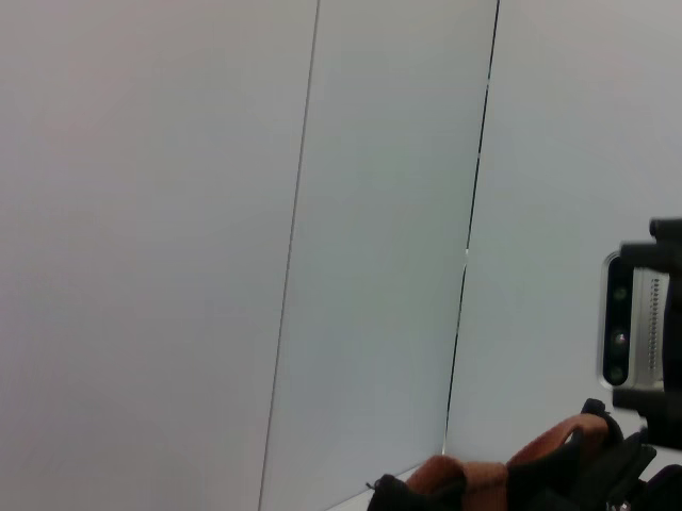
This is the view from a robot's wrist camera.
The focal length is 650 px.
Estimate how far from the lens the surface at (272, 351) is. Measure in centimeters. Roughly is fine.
The surface at (272, 351) is at a depth of 59 cm.

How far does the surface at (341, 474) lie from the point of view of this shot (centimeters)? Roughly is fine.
From where the picture was taken, the surface at (341, 474) is about 69 cm away.

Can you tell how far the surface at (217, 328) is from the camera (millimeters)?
Seen from the camera, the surface at (217, 328) lies at a depth of 532 mm.

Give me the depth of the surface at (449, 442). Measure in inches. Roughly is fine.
Relative to the camera, the surface at (449, 442) sits at a depth of 35 in.

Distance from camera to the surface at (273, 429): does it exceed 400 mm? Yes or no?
Yes.

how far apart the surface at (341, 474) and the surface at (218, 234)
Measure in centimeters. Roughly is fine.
A straight line from the surface at (341, 474) to the surface at (218, 234) would be 32 cm long.

